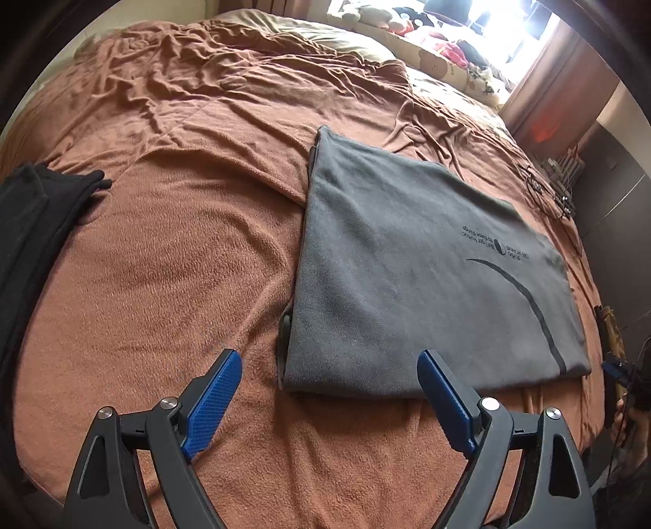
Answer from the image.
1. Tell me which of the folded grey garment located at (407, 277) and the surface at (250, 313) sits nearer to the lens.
I'd say the surface at (250, 313).
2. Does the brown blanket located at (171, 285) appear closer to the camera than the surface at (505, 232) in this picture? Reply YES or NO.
YES
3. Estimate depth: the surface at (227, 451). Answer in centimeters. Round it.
12 cm from the camera.
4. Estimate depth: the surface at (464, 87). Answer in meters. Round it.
Looks like 1.01 m.
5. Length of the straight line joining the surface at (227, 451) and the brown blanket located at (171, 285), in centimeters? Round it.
Roughly 13 cm.
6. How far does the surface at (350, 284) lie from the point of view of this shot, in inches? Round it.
Close to 8 in.
